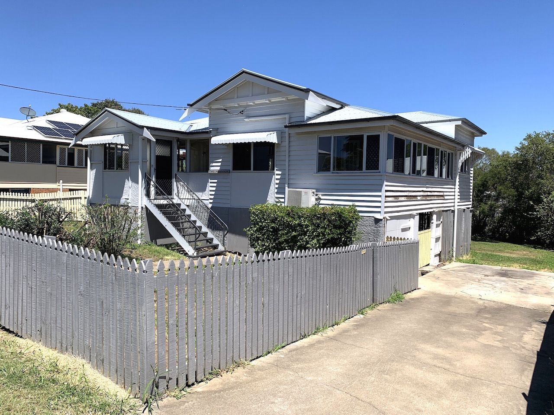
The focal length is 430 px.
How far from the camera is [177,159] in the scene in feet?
54.8

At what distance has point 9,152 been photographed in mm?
23109

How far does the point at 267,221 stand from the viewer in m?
12.3

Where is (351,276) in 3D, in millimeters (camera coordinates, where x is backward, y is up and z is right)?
(-8188, -1314, 1431)

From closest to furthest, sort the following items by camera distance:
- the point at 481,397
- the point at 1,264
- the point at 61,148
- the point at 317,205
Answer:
1. the point at 481,397
2. the point at 1,264
3. the point at 317,205
4. the point at 61,148

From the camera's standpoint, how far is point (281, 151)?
14219 mm

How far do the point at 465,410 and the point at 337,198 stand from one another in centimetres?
864

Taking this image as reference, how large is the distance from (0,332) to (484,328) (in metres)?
8.38

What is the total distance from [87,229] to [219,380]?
25.0 feet

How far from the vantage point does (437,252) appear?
1694 cm

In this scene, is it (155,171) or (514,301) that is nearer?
(514,301)

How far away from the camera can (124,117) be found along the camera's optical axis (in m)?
15.0

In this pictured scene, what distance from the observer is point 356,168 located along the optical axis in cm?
1266

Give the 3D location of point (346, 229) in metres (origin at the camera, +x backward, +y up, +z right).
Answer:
(-11.53, -0.59, 1.89)

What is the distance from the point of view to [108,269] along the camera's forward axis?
4898 mm

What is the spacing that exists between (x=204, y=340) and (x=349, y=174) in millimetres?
8529

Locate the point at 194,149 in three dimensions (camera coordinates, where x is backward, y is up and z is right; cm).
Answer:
(-1706, 232, -329)

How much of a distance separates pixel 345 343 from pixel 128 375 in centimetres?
342

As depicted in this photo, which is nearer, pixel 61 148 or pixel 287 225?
pixel 287 225

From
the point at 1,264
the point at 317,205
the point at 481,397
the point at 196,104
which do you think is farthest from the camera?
the point at 196,104

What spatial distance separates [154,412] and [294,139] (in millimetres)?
10550

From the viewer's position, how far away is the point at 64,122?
1106 inches

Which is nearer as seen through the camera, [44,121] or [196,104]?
[196,104]
